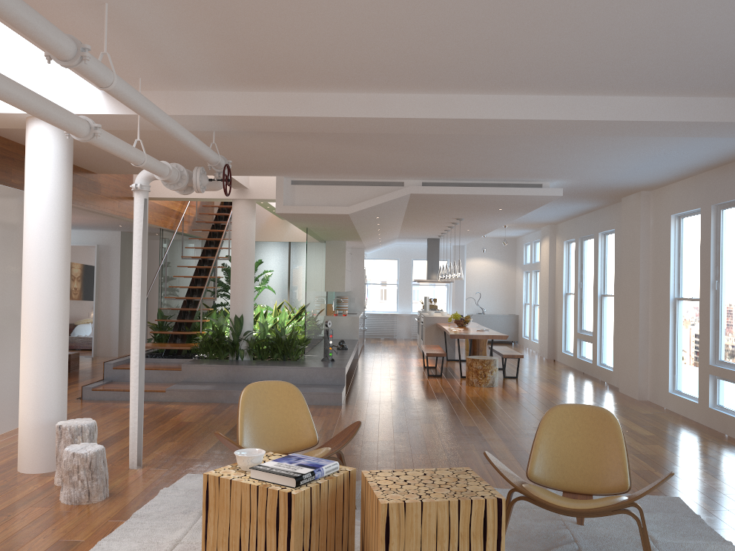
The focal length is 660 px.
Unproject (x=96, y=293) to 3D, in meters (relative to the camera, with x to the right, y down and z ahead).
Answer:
(-5.04, 0.33, 12.23)

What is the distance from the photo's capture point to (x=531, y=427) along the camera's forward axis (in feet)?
22.0

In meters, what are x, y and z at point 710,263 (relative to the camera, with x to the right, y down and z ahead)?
(3.61, -0.12, 6.92)

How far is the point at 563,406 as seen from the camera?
3.93 meters

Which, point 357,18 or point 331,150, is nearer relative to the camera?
point 357,18

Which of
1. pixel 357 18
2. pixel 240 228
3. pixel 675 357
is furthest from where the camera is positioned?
pixel 240 228

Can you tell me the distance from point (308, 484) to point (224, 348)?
6173mm

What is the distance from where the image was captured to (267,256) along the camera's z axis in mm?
13402

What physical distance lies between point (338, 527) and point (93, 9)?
112 inches

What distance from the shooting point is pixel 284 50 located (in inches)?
153

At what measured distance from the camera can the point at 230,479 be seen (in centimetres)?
303

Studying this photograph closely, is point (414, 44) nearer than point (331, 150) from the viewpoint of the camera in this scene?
Yes

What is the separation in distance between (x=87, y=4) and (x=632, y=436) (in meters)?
5.82

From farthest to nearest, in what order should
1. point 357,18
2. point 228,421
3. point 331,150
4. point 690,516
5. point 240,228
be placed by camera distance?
point 240,228 > point 228,421 > point 331,150 > point 690,516 > point 357,18

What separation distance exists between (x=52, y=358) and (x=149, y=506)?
4.79ft

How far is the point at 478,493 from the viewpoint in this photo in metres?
2.88

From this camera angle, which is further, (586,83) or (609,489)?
(586,83)

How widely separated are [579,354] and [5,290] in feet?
29.8

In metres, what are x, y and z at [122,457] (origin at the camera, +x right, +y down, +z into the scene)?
(-1.97, 1.47, 5.28)

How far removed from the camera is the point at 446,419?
277 inches

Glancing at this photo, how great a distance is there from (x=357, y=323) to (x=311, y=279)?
2.44 meters

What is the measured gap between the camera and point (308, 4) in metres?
3.23

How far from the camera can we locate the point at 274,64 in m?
4.13
